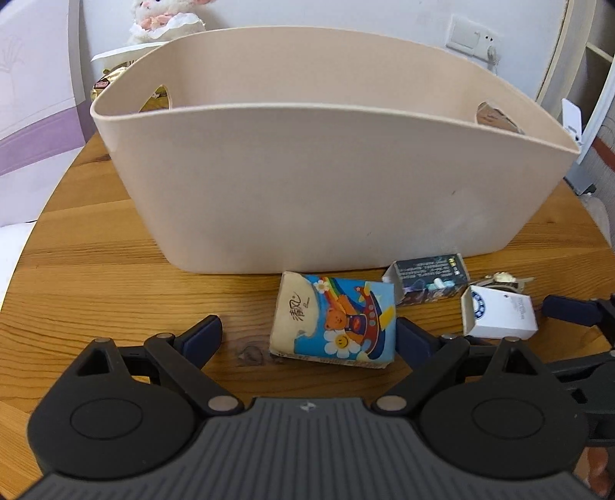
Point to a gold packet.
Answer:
(103,83)

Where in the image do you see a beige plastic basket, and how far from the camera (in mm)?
[327, 185], 112 mm

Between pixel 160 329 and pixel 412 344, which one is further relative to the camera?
pixel 160 329

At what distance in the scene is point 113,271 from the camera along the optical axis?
0.175 meters

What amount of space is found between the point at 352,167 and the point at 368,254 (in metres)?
0.069

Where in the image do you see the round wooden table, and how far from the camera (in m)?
(96, 292), 0.163 m

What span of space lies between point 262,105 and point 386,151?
0.156ft

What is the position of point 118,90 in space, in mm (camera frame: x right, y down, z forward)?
(-101, -87, 111)

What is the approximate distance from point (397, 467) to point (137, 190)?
13.5 centimetres

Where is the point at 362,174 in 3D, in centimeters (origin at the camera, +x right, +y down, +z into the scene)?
(2.2, -3.0, 10.9)

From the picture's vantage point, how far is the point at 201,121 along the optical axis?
8.2 cm

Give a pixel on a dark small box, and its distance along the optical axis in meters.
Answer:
(427, 279), 0.162 meters

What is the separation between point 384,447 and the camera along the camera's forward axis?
0.045 m

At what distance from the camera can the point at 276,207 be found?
122mm

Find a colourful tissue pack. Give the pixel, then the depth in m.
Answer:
[334,319], 0.142 m

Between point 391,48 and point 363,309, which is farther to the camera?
point 391,48

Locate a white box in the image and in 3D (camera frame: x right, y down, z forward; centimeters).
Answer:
[498, 317], at (12.6, 4.4, 15.6)

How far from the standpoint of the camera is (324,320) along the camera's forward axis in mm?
142

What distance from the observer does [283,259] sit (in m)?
0.159

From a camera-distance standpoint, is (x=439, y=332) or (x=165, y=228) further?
(x=439, y=332)

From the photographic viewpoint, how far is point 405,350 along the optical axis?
122mm

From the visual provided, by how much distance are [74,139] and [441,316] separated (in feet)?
2.203

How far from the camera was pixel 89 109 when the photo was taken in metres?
0.418
